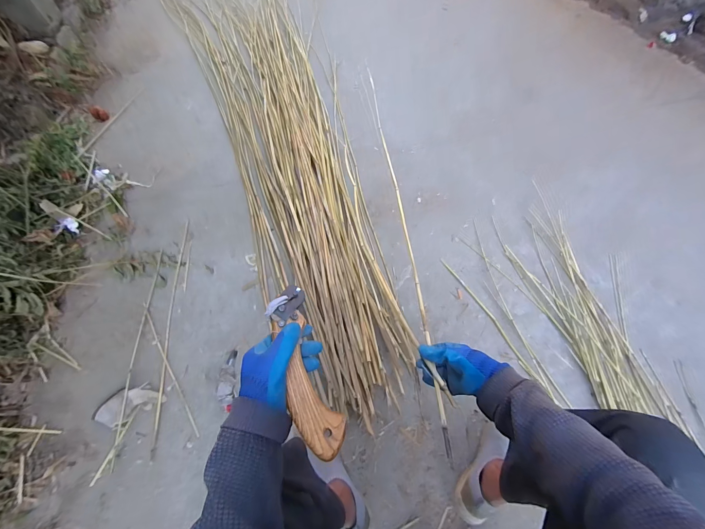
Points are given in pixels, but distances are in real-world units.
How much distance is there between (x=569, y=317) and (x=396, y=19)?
1894 mm

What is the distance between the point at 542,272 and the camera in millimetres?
1027

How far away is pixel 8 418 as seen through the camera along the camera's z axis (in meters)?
0.797

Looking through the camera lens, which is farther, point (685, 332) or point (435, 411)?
point (685, 332)

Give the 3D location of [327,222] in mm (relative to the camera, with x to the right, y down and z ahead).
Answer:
(-87, -146, 1078)

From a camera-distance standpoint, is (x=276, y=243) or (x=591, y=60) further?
(x=591, y=60)

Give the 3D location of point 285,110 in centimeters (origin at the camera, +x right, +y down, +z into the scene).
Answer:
(-29.8, -68.8, 138.3)

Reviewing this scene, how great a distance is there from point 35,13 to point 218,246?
1.663 metres

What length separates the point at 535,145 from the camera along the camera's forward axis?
1392 mm

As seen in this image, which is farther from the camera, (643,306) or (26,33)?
(26,33)

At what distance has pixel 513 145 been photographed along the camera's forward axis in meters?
1.395

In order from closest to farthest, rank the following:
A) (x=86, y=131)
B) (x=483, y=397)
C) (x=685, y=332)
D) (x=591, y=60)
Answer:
(x=483, y=397)
(x=685, y=332)
(x=86, y=131)
(x=591, y=60)

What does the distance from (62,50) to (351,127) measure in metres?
1.535

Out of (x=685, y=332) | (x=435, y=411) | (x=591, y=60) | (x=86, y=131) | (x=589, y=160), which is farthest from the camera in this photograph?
(x=591, y=60)

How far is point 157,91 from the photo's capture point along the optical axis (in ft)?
4.976

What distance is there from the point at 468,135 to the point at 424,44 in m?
0.691

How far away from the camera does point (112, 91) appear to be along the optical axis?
1.518m

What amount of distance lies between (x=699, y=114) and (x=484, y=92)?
93.4 cm

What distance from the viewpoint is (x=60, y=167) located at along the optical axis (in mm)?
1194

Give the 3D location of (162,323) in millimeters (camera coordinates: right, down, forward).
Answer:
(-586, 182, 954)

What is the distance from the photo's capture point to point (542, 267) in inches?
40.66

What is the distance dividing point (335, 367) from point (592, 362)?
71.2 cm

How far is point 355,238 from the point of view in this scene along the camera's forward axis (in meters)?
1.074
